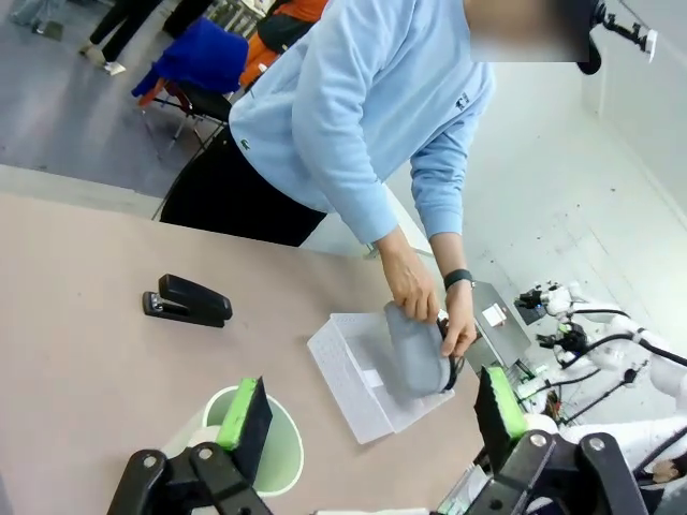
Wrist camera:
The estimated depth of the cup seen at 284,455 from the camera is 28.6 cm.
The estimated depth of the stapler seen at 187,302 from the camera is 45.2 cm.
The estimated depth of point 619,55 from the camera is 191.5 cm.
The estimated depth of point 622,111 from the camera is 237.5 cm.
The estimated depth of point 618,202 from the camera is 263.9 cm.
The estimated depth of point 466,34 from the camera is 59.0 cm.
